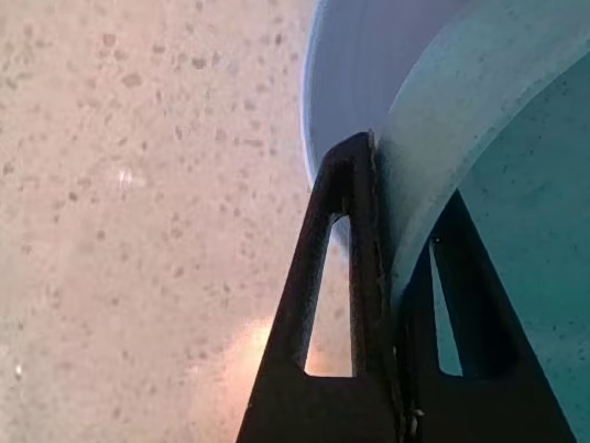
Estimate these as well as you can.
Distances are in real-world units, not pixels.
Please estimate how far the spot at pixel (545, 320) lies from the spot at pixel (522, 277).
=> That's roughly 14 millimeters.
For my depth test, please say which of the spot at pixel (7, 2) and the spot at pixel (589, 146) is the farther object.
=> The spot at pixel (7, 2), by depth.
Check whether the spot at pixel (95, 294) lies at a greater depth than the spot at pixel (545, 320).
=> Yes.
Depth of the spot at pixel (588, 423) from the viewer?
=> Somewhere near 166 millimeters.
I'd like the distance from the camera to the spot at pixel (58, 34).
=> Close to 190 millimeters.
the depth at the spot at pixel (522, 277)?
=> The camera is 168 millimeters from the spot at pixel (522, 277).
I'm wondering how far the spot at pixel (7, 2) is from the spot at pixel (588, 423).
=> They're about 178 millimeters apart.
